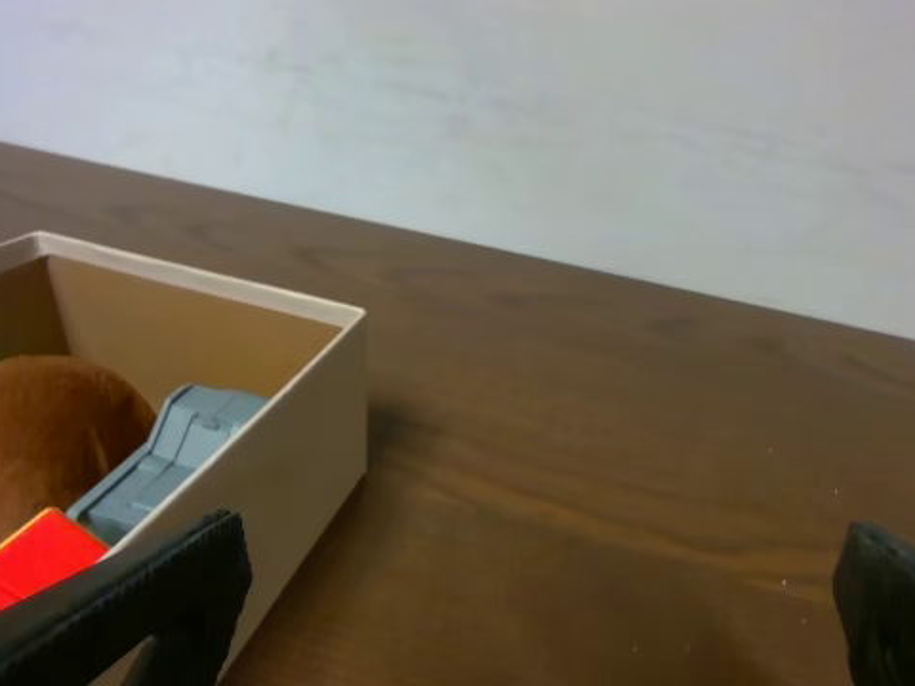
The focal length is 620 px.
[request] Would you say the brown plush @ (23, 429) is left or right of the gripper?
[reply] left
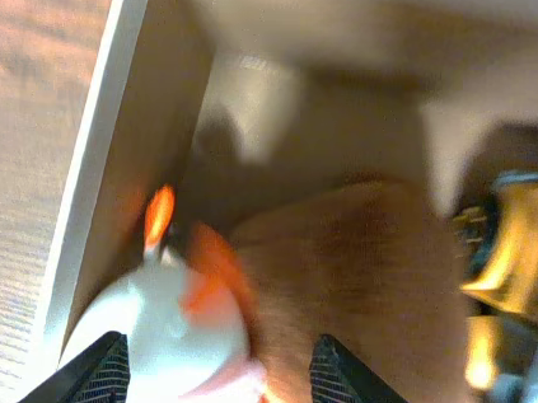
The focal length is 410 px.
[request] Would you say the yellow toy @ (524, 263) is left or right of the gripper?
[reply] right
